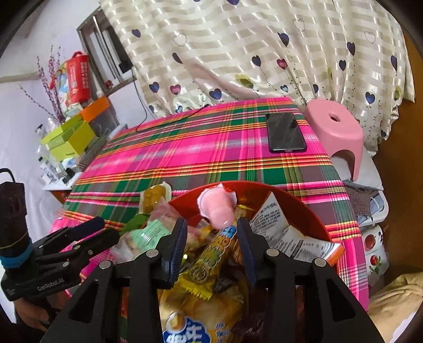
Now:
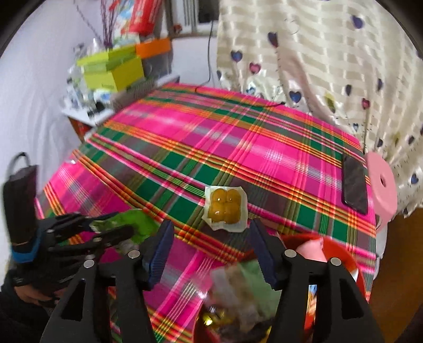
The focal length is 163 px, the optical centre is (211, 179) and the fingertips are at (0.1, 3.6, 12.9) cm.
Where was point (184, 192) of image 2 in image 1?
[129, 203]
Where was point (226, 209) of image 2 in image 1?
[152, 201]
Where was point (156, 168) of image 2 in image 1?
[111, 196]
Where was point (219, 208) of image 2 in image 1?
[148, 202]
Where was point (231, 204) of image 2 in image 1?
[156, 196]
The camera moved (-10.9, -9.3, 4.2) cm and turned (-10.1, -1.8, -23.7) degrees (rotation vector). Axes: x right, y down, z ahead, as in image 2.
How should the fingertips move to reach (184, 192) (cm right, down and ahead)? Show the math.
Same point in image 1: (129, 203)
Lens distortion: large, but it has little effect on this depth
Without the rotation = (129, 203) rotated by (10.1, 1.8, 23.7) degrees = (138, 141)
Shift in y = 141 - 192 = -51 px
Pixels from centre = 141 - 179 = -38 px
Depth = (focal length * move down - pixels from centre * move ahead) / shift = (163 * (-9.3) - (-38) * 4.2) / (-51) = (-1515.9 - (-159.6)) / (-51) = -1356.3 / (-51) = 26.6 cm
Right of the camera = (x - centre x) * depth / focal length = (184 - 211) * 26.6 / 163 = -4.4 cm
Down from the camera = (y - centre y) * depth / focal length = (192 - 179) * 26.6 / 163 = 2.1 cm
Offset = (right, down, depth) - fingertips = (-4.4, 2.1, 26.6) - (0.1, 3.6, 12.9) = (-4.5, -1.5, 13.7) cm
Between the fingers? no
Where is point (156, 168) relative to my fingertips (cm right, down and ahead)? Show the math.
Same point in image 1: (111, 196)
Lens distortion: too large to triangulate
Depth ≈ 29.3 cm
Right of the camera ≈ -10.1 cm
Down from the camera ≈ -2.1 cm
Offset = (right, down, depth) - fingertips = (-10.1, -2.1, 29.3) - (0.1, 3.6, 12.9) = (-10.2, -5.7, 16.4) cm
Between the fingers? no
